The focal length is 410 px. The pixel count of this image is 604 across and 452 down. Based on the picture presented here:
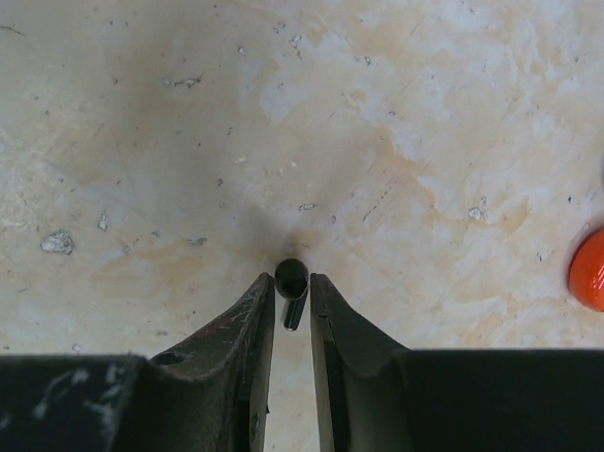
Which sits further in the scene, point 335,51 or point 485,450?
point 335,51

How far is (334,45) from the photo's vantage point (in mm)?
140

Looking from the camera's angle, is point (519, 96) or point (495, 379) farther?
point (519, 96)

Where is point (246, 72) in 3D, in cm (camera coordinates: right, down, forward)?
(-1.8, -5.1, 13.3)

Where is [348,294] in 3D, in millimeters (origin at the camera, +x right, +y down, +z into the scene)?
(20, 30, 175)

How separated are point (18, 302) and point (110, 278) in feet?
0.093

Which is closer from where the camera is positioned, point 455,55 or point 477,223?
point 455,55

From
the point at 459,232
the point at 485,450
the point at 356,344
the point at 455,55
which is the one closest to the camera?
the point at 485,450

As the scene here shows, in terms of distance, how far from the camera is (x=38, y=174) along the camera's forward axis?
120 millimetres

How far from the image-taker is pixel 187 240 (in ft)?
0.467

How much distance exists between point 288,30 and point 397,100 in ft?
0.163

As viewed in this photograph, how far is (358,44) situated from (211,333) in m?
0.111

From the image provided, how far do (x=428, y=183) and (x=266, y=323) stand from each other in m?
0.093

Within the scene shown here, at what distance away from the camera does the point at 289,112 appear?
142mm

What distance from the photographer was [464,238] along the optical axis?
7.49 inches

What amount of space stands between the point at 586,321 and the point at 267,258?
0.220m

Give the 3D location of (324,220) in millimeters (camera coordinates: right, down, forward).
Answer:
(9, -2, 160)

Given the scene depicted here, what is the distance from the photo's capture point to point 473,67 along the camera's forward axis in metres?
0.164

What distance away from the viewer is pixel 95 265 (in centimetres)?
13.4

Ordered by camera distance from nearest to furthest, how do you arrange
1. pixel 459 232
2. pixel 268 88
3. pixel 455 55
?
pixel 268 88 → pixel 455 55 → pixel 459 232

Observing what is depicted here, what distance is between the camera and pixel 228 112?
134 millimetres

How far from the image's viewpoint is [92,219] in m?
0.129

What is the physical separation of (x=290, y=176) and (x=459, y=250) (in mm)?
95
